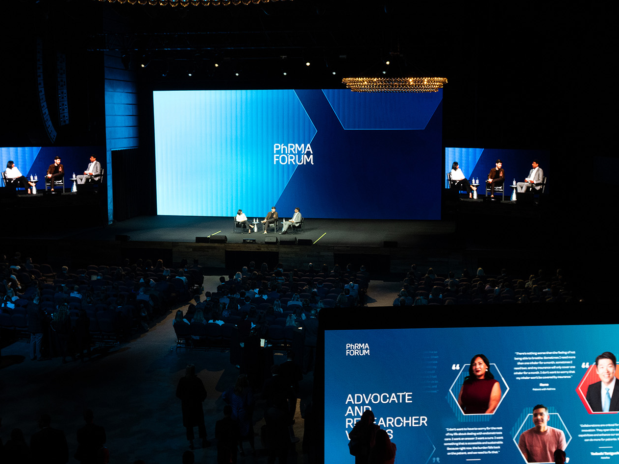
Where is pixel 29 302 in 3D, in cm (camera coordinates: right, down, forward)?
(-551, 138, 1358)

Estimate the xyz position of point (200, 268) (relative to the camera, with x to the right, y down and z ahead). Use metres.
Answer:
(-2.94, 0.96, 18.55)

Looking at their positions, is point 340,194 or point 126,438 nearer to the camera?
point 126,438

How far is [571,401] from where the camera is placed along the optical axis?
791 cm

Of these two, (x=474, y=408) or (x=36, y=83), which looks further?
(x=36, y=83)

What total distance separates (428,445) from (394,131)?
19.7m

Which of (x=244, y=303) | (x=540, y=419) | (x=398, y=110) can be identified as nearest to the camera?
(x=540, y=419)

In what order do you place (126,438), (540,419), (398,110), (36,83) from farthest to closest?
(398,110), (36,83), (126,438), (540,419)

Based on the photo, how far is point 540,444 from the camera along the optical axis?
7.97 metres

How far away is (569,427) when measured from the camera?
26.1 feet

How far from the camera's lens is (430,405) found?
785cm

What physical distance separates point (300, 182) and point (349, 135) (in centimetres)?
265

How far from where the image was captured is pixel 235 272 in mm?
19462

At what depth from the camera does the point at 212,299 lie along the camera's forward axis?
13622mm

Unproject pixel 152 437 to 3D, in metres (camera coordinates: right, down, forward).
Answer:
(-2.14, 2.78, 9.51)

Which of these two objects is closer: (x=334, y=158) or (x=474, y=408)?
(x=474, y=408)

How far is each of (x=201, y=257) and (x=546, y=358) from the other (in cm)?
1551

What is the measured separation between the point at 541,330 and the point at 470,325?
31.2 inches

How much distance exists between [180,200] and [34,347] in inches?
611

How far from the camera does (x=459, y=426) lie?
7912 millimetres

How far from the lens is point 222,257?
22.1m

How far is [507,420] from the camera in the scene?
26.0 ft

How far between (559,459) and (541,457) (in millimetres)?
1702
